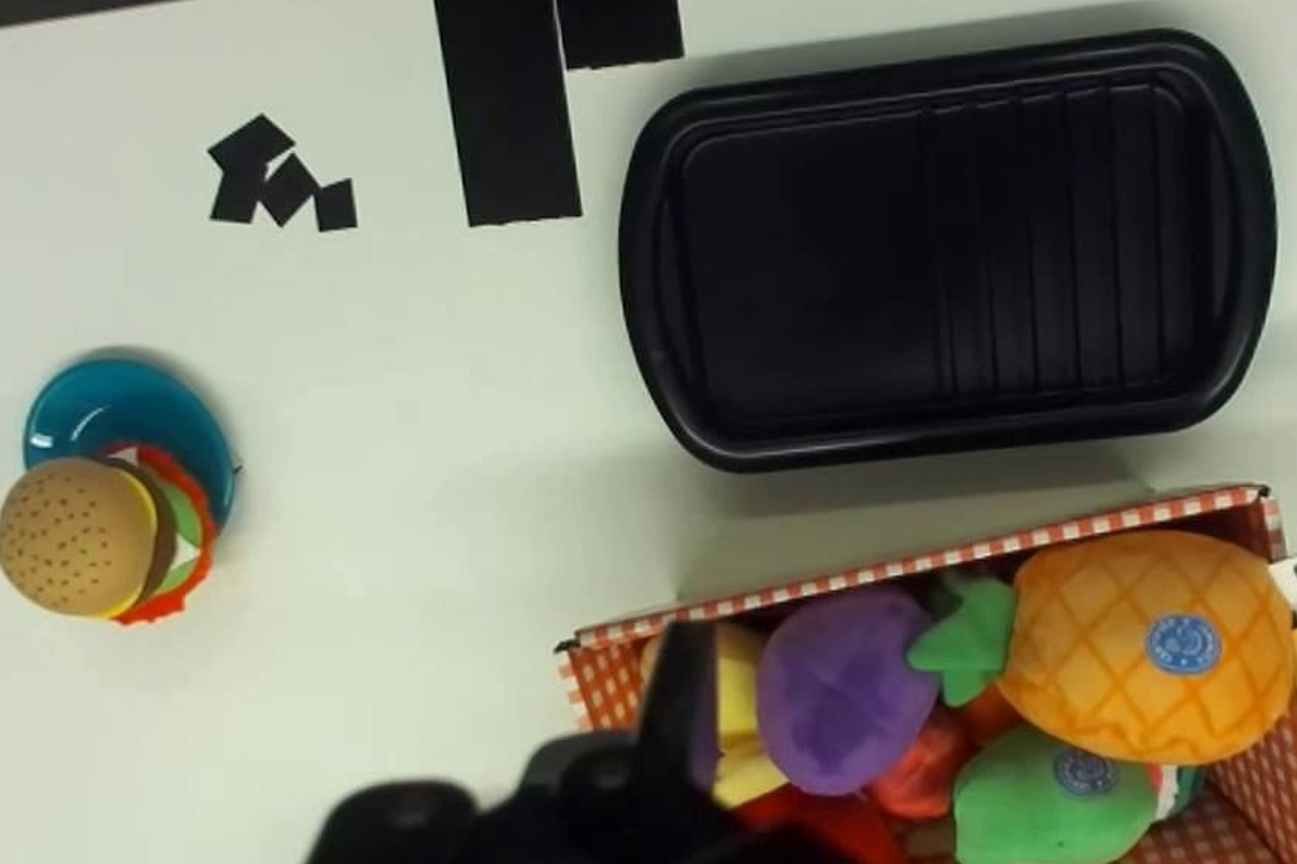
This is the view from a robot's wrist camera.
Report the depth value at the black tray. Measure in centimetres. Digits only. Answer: 47.3
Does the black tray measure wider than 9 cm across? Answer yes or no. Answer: Yes.
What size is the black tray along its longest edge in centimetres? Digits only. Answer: 25.8
